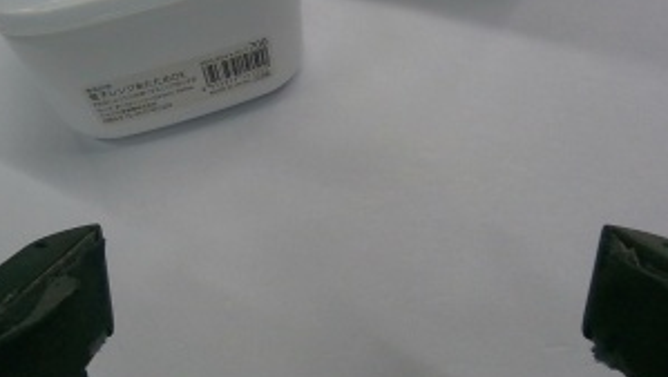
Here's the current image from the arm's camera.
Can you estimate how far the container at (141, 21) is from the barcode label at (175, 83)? ~2.7 centimetres
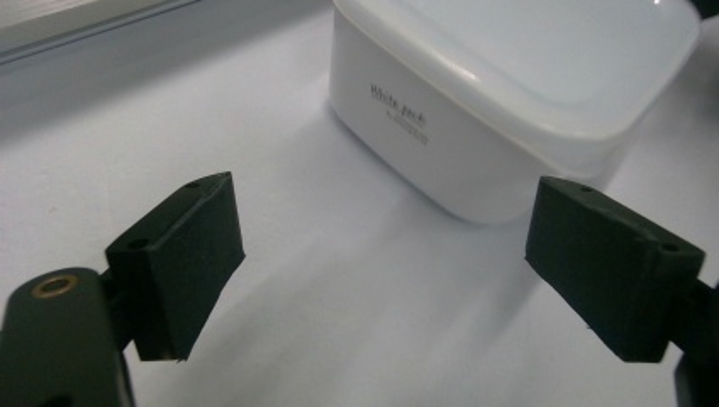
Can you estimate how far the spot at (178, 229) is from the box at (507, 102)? ~9.4 centimetres
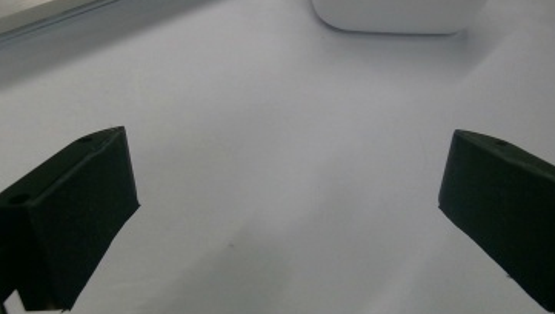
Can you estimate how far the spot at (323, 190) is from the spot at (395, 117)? ~6.7 centimetres
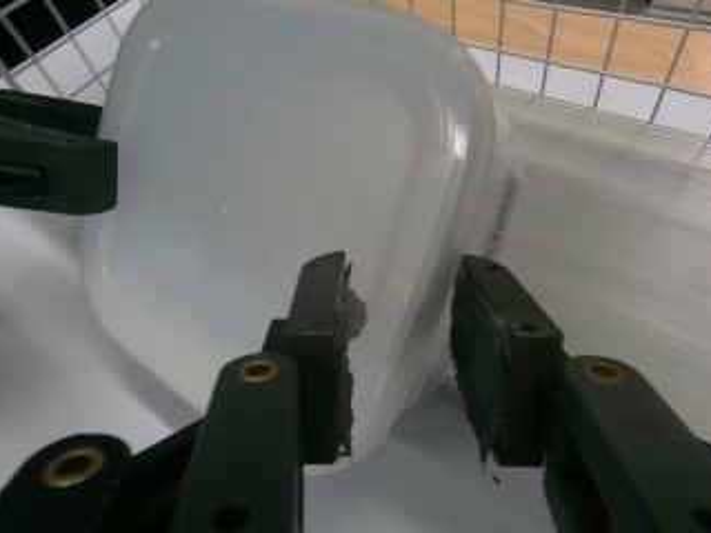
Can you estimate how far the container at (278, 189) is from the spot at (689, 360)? ~13.8 centimetres
